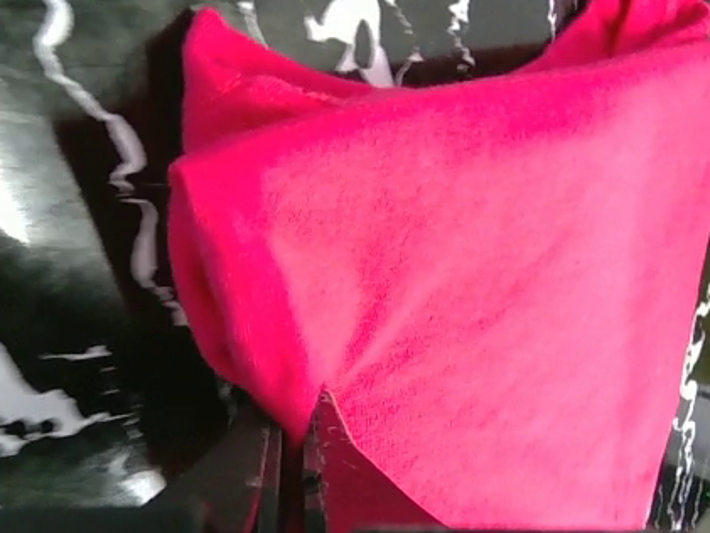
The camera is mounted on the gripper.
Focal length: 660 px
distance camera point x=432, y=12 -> Approx. 6.2 inches.
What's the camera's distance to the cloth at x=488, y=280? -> Approx. 7.4 inches.
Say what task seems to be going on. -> The gripper seems to be handling a piece of fabric, perhaps to fold or move it.
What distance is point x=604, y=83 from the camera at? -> Approx. 7.5 inches.
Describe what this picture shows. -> A bright pinkish-red piece of fabric lies on a shiny black surface with white marble-like streaks, with part of a dark gripper at the bottom edge.
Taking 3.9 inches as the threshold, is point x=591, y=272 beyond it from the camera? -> Yes.
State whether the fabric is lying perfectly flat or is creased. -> Creased and partly folded
